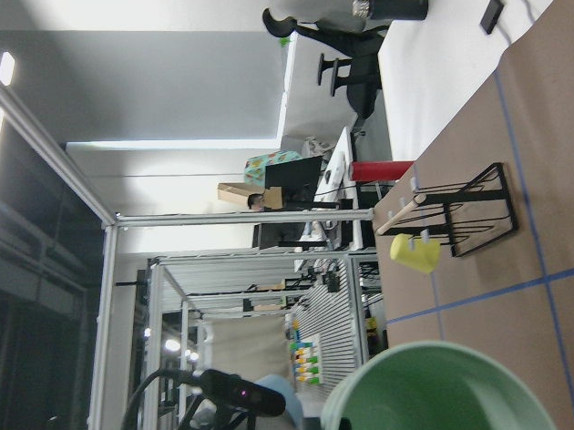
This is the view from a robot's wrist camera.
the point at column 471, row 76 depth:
106.4 cm.
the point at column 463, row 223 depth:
92.5 cm.
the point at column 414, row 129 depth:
142.7 cm.
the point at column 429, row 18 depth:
128.9 cm.
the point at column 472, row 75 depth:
105.9 cm.
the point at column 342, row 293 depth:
221.2 cm.
